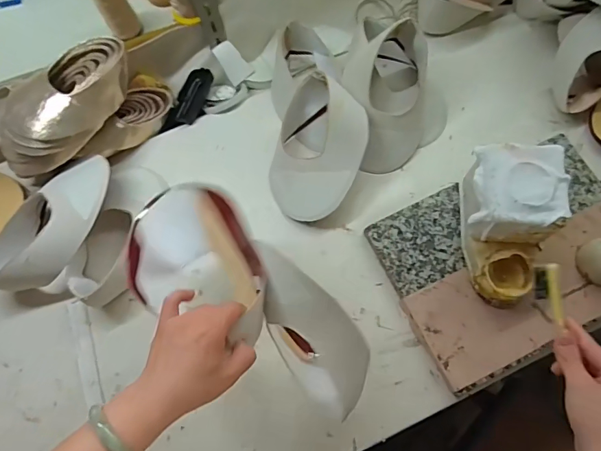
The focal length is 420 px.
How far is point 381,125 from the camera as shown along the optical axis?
2.286 feet

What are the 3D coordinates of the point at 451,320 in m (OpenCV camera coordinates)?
(0.227, 0.143, 0.621)

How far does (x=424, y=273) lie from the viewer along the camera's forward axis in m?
0.64

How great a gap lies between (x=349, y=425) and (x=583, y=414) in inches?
12.34

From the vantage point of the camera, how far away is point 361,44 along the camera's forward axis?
2.301ft

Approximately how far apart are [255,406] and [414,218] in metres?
0.37

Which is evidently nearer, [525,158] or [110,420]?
[110,420]

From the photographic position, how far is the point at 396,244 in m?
0.65

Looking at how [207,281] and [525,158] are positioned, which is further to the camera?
[207,281]

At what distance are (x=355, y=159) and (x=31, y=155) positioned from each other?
0.49m

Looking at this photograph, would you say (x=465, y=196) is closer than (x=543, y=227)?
No

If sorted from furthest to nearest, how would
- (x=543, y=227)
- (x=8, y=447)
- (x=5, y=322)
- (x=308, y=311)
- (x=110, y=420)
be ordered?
(x=5, y=322)
(x=8, y=447)
(x=543, y=227)
(x=308, y=311)
(x=110, y=420)

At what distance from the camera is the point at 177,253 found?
1.665 feet

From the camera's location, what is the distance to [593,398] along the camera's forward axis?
0.39 m

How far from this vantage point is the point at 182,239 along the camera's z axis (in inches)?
20.23

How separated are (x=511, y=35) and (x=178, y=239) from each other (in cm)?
72.4

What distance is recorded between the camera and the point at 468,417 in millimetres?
842

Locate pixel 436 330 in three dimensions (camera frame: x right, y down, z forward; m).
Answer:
(0.201, 0.155, 0.609)

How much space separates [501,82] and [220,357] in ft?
2.26

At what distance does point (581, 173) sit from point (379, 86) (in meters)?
0.36

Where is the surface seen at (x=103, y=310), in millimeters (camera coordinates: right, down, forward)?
(-310, 134, 673)

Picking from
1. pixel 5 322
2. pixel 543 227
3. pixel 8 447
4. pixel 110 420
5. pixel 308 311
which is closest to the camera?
pixel 110 420

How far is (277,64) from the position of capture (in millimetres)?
756
